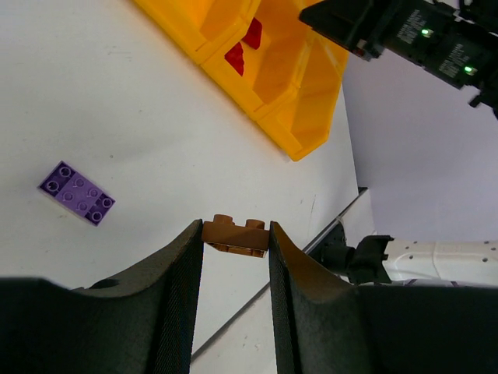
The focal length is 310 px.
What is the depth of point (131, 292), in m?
0.062
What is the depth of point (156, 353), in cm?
7.2
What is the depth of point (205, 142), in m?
0.422
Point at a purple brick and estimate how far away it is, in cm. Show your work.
Location: (64, 185)
Edges: (49, 173), (105, 214)
Span in pixels = √((105 - 49)² + (214 - 173)²) = 69 px
Physical span ≈ 6.1 cm
Distance = focal length × physical span / span in pixels = 310 × 6.1 / 69 = 27.4 cm
